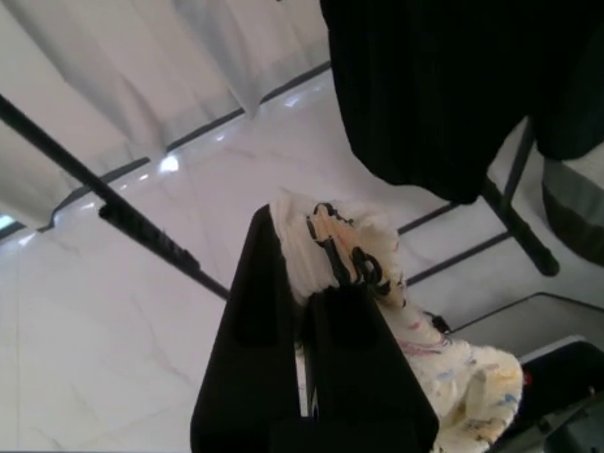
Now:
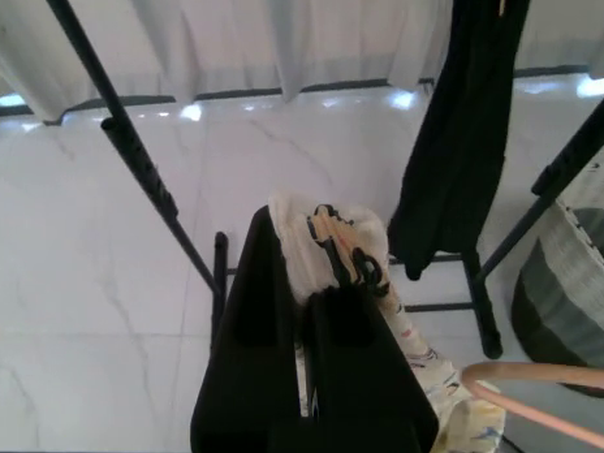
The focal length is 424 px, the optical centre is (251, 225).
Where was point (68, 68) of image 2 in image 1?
[40, 172]
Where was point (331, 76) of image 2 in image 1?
[282, 77]
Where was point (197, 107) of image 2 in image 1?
[172, 157]
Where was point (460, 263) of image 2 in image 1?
[482, 201]
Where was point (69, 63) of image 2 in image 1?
[39, 167]
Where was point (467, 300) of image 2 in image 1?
[503, 230]
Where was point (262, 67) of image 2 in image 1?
[215, 95]
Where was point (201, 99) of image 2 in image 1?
[172, 149]
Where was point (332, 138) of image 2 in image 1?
[308, 133]
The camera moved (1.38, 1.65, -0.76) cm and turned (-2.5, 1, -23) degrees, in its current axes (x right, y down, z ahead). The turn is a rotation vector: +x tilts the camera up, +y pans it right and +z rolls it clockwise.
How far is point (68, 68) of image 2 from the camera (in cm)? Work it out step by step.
Same point in image 1: (40, 172)
Lens distortion: small
With the camera's turn undone = (40, 172) rotated by (2.5, -1, 23) degrees = (71, 72)
Shift in y = 72 - 68 = 4 px, too small to triangulate
Estimated depth ≈ 153.3 cm
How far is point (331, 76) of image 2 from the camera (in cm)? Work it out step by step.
Same point in image 1: (282, 77)
Lens distortion: small
With the camera's turn undone = (282, 77) rotated by (2.5, -1, 23) degrees = (335, 80)
Shift in x = 335 - 331 = 4 px, too small to triangulate
Estimated depth ≈ 150.8 cm
